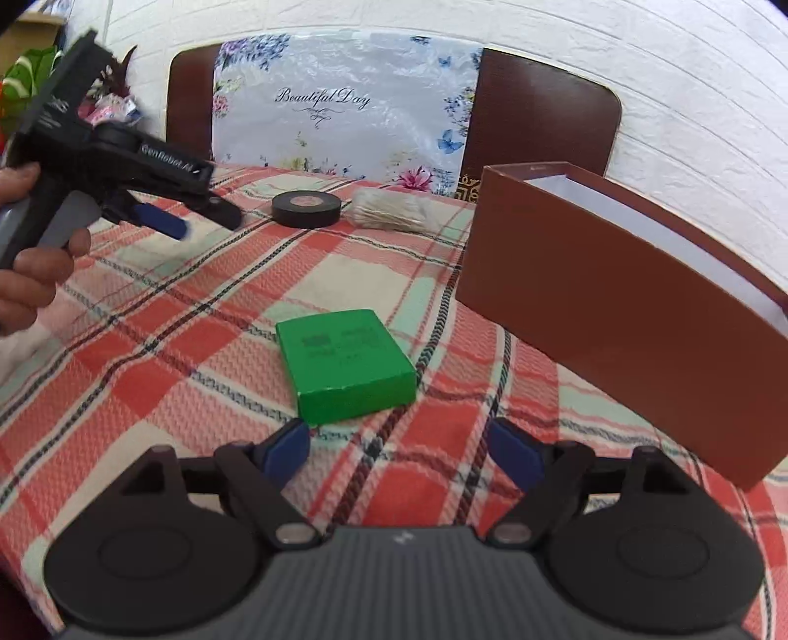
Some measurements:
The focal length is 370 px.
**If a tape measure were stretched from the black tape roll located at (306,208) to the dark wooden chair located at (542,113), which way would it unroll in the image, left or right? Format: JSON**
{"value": "right"}

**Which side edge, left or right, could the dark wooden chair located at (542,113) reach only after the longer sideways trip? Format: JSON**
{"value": "left"}

